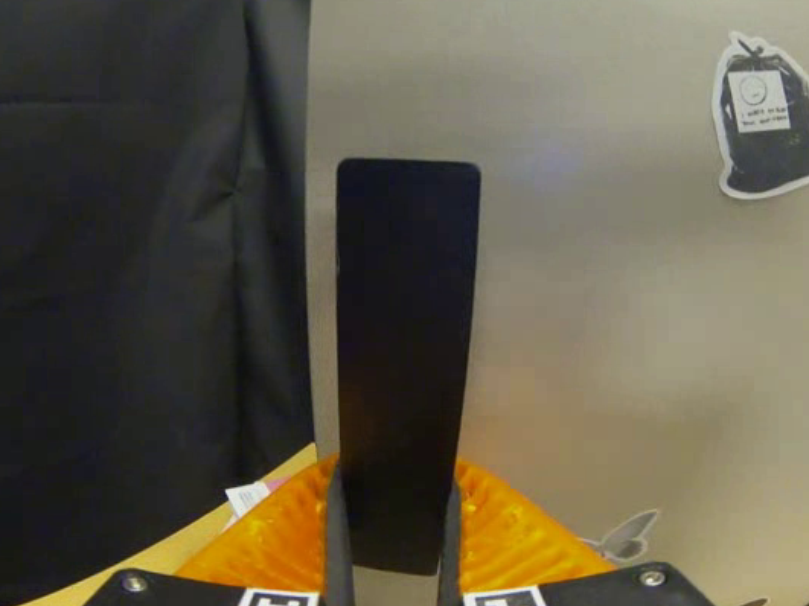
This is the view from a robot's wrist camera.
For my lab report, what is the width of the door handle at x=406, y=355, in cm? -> about 3.3 cm
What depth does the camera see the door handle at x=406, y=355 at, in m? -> about 0.116 m
